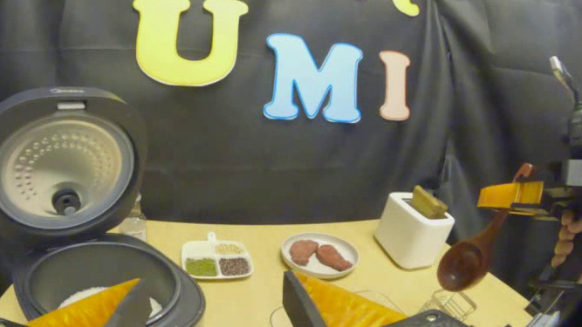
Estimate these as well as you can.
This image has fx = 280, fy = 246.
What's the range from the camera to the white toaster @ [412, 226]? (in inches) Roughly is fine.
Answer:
28 inches
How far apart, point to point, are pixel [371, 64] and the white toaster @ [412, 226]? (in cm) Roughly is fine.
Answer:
70 centimeters
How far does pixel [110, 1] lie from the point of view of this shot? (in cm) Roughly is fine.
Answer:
57 centimeters
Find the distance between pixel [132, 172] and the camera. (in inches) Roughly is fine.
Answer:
15 inches
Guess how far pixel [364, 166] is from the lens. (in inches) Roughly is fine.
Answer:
44 inches
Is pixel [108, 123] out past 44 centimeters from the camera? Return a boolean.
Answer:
false
